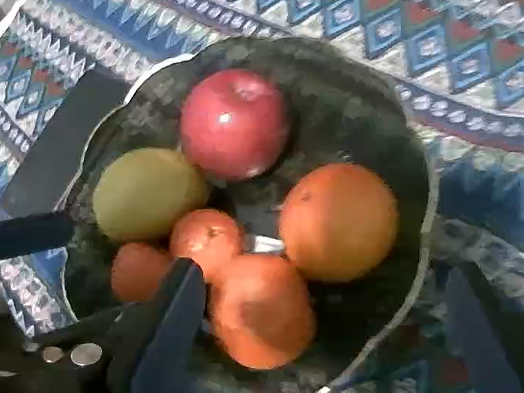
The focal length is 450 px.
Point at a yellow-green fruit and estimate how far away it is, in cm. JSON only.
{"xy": [144, 188], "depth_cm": 26.1}
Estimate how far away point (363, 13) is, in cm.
33.6
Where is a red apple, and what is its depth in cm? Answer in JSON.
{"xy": [235, 124], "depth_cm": 26.1}
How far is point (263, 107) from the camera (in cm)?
26.8
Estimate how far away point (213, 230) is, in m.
0.253
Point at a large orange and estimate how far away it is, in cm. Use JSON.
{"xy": [340, 214], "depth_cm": 22.6}
